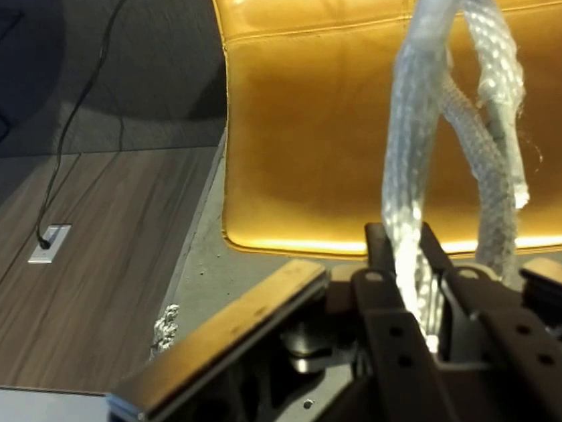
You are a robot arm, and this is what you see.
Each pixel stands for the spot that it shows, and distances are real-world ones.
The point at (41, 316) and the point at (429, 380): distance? About 154 centimetres, straight-line.
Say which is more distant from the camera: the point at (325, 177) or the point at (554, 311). That's the point at (325, 177).
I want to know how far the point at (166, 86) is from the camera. Approximately 163 centimetres.
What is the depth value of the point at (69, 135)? Roughly 188 centimetres.
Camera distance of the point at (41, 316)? The point at (41, 316) sits about 143 centimetres away.
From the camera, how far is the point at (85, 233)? Approximately 163 centimetres.
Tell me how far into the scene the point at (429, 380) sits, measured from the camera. Its depth is about 8 centimetres.
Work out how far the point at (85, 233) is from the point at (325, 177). roughly 134 centimetres
